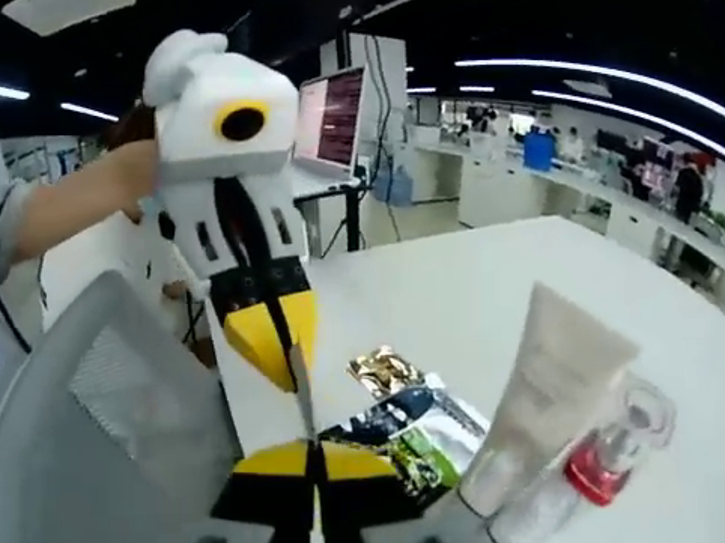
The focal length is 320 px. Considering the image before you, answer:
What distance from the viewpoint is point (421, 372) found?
12.99 inches

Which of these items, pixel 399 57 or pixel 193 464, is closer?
pixel 193 464

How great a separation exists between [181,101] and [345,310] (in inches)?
13.88

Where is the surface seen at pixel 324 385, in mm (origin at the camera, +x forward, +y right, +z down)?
(309, -38, 118)

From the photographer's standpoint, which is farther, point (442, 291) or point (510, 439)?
point (442, 291)

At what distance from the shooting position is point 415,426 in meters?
0.26

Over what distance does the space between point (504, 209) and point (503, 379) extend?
2594 millimetres

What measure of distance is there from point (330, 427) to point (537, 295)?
215 mm

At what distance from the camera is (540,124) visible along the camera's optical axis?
410.5 cm

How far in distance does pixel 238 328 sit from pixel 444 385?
24.5 centimetres

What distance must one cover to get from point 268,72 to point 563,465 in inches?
9.38

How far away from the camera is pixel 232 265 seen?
147 mm

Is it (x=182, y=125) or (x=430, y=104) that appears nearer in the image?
(x=182, y=125)

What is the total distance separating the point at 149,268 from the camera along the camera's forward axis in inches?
23.47

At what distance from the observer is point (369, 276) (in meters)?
0.53

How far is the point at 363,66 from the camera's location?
0.51 metres

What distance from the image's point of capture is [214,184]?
0.16 m

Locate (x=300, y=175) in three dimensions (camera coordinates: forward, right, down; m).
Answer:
(0.698, -0.139, -0.225)

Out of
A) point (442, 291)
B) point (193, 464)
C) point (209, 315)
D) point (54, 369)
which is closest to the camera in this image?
point (54, 369)

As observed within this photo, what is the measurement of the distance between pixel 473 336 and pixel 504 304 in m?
0.11

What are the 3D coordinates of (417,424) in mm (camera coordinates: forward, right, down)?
(262, 54, 138)

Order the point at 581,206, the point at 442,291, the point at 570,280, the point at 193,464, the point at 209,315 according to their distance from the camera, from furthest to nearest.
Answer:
the point at 581,206
the point at 570,280
the point at 442,291
the point at 209,315
the point at 193,464

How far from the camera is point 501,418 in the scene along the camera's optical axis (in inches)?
5.75
